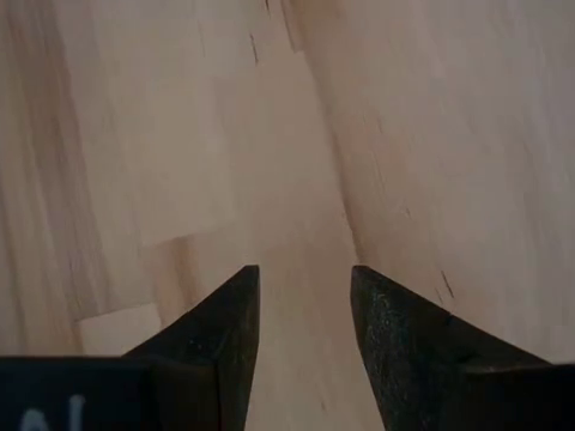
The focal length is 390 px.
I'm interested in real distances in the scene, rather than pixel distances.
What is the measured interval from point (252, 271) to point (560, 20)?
156mm

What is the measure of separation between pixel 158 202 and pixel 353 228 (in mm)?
86

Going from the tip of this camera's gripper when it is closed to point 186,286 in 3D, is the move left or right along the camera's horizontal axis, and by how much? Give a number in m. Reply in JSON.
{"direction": "left", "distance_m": 0.052}

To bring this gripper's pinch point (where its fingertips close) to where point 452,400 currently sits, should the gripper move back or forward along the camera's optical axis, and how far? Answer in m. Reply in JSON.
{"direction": "back", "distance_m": 0.051}

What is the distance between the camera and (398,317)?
0.07 metres

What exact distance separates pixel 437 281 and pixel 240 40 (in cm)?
13.2

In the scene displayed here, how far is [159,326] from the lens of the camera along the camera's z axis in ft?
0.56

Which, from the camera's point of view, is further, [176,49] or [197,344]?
[176,49]

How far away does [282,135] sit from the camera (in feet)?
0.55

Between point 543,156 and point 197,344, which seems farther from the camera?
point 543,156

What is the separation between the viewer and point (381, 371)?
84 millimetres

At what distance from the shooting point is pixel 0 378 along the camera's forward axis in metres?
0.03

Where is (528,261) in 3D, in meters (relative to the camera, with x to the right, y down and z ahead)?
(0.094, 0.018, 0.152)

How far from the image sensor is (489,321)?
0.15 meters

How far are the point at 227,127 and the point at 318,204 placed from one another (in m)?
0.05

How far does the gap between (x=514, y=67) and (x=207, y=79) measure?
12.6 cm

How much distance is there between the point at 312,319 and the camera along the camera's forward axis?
0.531ft

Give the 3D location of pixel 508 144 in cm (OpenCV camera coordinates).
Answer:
(8.7, -2.8, 15.5)

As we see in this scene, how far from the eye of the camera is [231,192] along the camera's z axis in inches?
6.61

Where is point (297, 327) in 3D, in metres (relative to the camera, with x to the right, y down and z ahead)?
(0.004, 0.047, 0.162)

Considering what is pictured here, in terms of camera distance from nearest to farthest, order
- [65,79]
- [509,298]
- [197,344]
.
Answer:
[197,344], [509,298], [65,79]

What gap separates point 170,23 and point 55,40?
5.8 centimetres

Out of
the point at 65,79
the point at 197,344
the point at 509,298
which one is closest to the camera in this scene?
the point at 197,344

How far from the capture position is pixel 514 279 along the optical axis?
15.3 centimetres

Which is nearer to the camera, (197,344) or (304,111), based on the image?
(197,344)

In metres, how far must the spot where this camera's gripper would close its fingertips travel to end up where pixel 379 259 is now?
0.06

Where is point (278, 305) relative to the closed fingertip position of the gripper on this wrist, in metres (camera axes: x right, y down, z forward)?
(-0.011, 0.018, 0.054)
